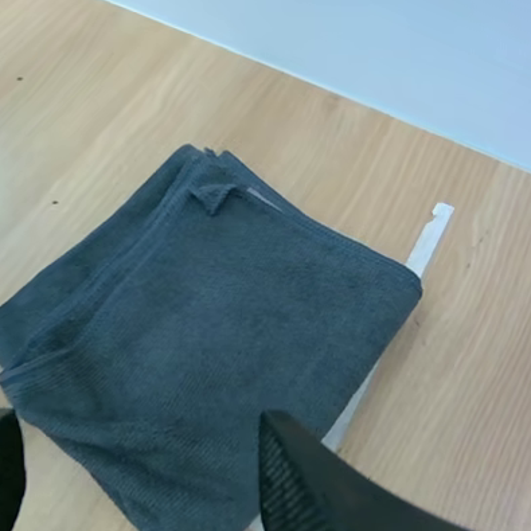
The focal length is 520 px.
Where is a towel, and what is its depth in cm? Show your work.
Position in the image: (198, 325)
Edges: (76, 460), (329, 229)
Span in pixels = √((329 - 76)² + (460 - 229)²) = 343 px
True span ≈ 20.0 cm
Depth = focal length · true span / span in pixels = 520 · 20.0 / 343 = 30.3 cm
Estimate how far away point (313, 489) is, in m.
0.087
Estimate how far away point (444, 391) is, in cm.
30.3
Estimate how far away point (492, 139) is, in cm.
37.2
